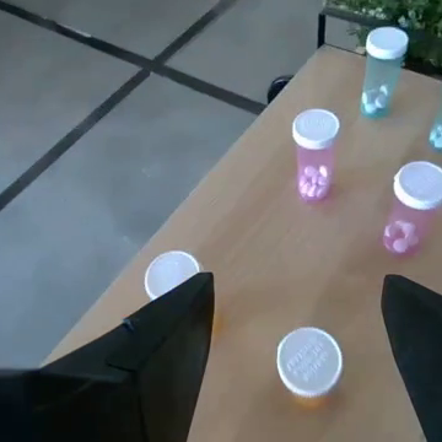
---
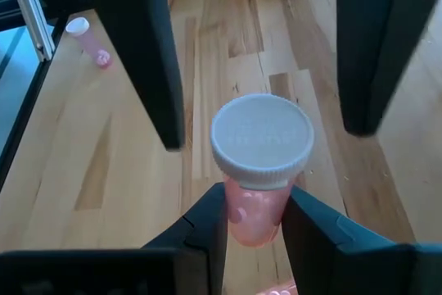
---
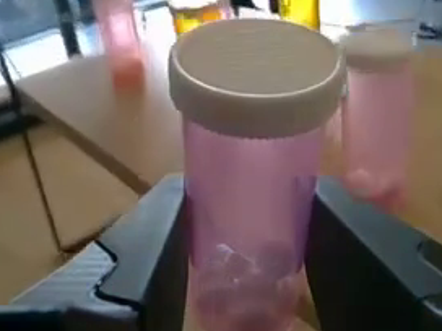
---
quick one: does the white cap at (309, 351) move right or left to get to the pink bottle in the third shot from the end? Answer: right
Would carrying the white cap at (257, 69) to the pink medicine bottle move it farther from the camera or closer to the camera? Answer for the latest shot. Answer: farther
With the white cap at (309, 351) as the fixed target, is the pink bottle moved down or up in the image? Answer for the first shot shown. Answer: down
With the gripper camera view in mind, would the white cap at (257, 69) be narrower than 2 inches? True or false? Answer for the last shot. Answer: true
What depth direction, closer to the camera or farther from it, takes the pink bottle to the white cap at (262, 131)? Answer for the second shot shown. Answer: closer
